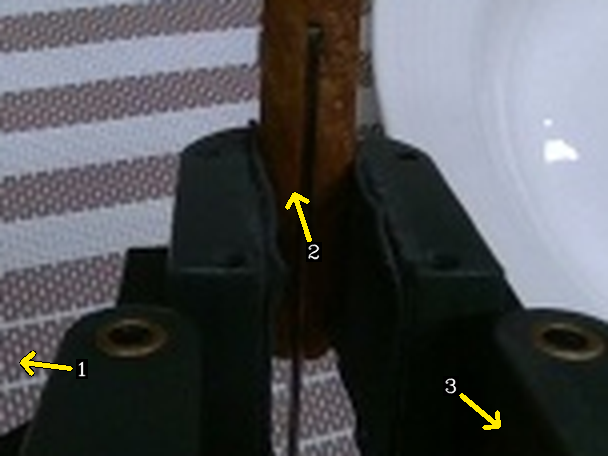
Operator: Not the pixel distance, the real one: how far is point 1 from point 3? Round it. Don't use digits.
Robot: five inches
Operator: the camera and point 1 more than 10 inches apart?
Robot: no
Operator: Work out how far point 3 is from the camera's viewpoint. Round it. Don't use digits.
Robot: three inches
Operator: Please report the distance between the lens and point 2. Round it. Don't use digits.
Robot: four inches
